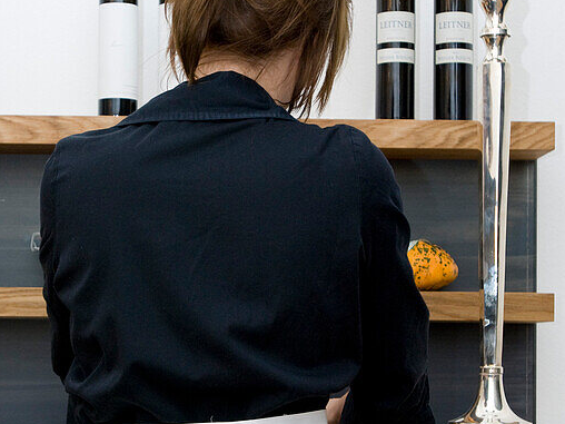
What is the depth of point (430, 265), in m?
1.644
